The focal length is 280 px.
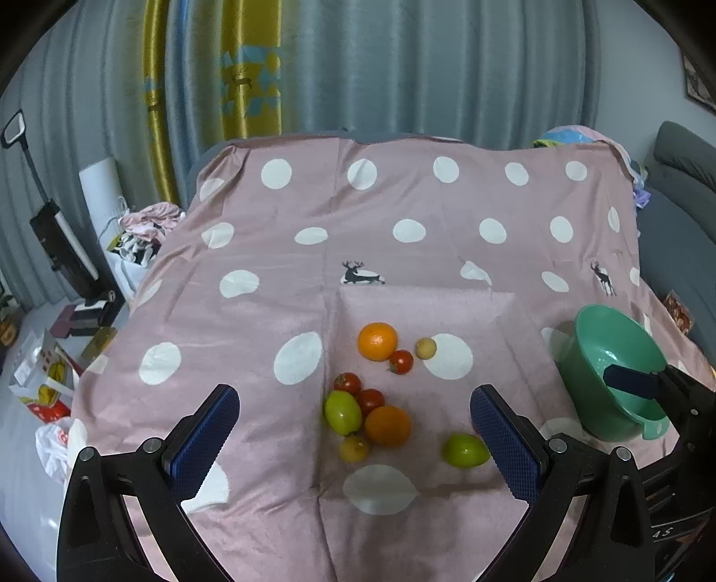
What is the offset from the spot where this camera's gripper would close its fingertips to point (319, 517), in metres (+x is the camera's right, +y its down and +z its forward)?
(-0.028, 0.131, 0.037)

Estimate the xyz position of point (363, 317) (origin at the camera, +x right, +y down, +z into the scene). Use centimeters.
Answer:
(1.1, 1.5, 36.8)

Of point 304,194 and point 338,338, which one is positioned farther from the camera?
point 304,194

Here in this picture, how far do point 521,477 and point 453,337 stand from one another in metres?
0.306

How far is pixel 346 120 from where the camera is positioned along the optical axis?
83.3cm

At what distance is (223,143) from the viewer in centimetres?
53.6

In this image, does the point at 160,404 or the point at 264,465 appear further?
the point at 160,404

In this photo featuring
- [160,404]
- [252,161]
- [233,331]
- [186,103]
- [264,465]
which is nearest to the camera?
[264,465]

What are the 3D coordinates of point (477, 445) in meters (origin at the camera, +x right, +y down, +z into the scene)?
(0.112, 0.129, 0.213)

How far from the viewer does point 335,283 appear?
0.436 m

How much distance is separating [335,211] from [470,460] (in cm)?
53.4

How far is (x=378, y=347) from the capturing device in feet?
1.011

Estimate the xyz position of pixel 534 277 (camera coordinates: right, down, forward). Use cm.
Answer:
(35.6, -5.6, 46.3)

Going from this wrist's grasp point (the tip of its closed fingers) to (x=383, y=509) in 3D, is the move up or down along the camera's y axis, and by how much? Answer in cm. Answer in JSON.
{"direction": "down", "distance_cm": 12.6}

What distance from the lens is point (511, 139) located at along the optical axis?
0.877 metres

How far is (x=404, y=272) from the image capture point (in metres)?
0.463

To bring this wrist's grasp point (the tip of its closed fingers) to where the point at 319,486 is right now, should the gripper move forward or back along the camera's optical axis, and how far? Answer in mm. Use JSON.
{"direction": "forward", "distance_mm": 61}

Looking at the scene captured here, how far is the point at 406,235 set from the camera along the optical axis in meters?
0.549

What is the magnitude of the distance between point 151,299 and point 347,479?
421 mm

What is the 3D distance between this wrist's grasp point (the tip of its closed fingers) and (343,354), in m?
0.190

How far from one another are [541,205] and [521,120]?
2.270ft

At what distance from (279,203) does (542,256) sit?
607mm

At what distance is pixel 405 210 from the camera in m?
0.577

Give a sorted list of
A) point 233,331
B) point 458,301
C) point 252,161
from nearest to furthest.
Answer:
point 233,331 < point 458,301 < point 252,161

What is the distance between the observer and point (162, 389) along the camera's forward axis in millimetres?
269

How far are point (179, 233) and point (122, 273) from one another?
0.197 m

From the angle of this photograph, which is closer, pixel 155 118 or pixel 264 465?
pixel 264 465
